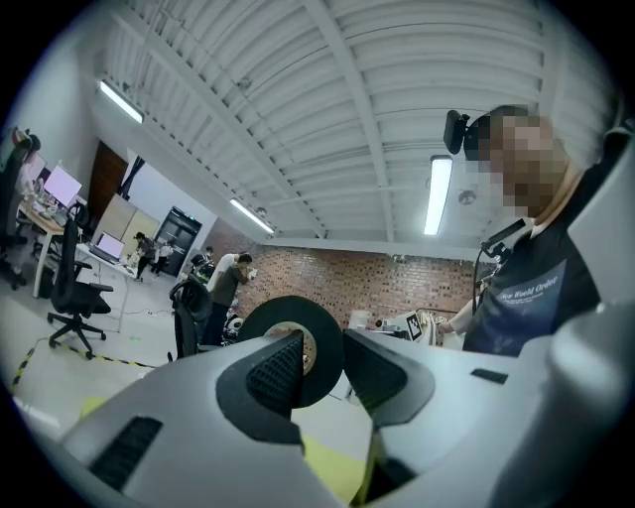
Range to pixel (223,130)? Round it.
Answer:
Close to 159 centimetres.
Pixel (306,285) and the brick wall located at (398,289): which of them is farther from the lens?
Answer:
It's pixel (306,285).
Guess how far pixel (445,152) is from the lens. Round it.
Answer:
About 117 centimetres.
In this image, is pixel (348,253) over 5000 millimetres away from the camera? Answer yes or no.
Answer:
no
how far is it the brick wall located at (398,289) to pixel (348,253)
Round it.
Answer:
I'd say 122 centimetres.
